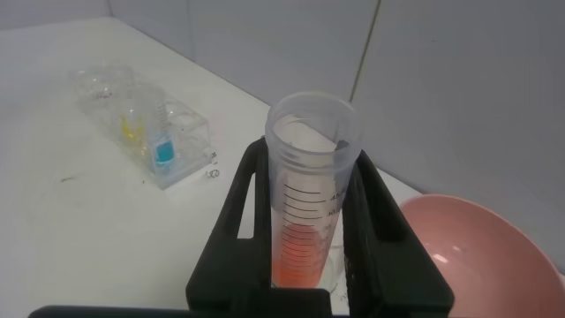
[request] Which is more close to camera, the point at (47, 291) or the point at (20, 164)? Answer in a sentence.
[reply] The point at (47, 291) is closest.
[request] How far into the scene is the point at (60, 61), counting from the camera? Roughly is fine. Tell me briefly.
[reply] Approximately 0.60 meters.
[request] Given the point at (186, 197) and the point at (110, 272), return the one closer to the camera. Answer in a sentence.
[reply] I'd say the point at (110, 272).
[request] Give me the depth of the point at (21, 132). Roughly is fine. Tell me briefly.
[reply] 0.42 meters from the camera.
